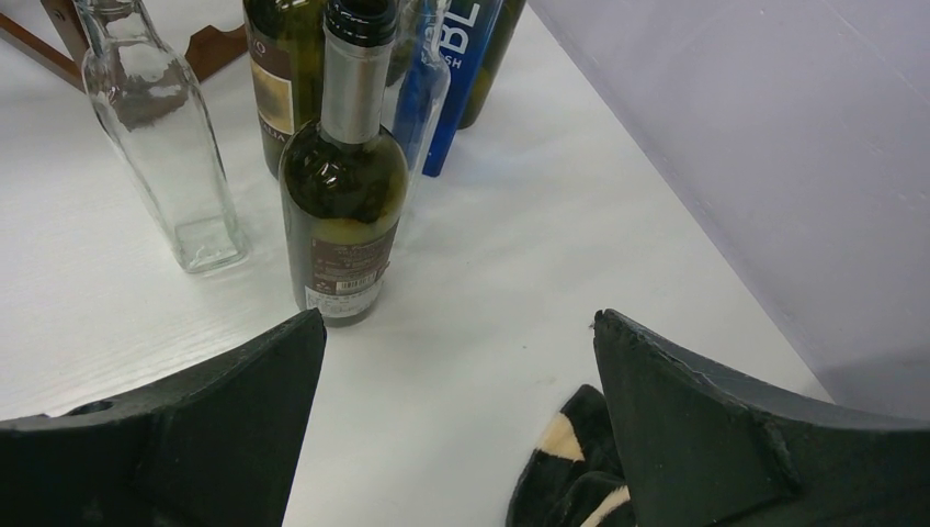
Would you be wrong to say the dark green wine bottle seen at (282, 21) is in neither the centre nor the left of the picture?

Yes

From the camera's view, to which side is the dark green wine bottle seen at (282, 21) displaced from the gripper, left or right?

Left

